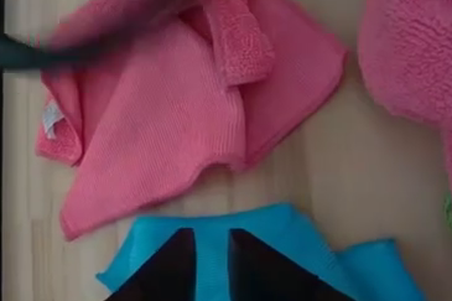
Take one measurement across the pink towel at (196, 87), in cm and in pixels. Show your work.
Real size ≈ 18.7 cm
Edges: (77, 167), (306, 15)
Apparent size = sqrt((306 - 77)^2 + (167 - 15)^2) = 275 px
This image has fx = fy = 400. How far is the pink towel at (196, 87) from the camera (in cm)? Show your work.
Depth = focal length * real size / apparent size = 400 * 18.7 / 275 = 27.2 cm
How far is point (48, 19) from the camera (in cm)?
36.1
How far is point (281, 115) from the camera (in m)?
0.233
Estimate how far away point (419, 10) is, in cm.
15.7
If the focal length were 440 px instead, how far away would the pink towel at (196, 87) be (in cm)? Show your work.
Depth = focal length * real size / apparent size = 440 * 18.7 / 275 = 29.9 cm
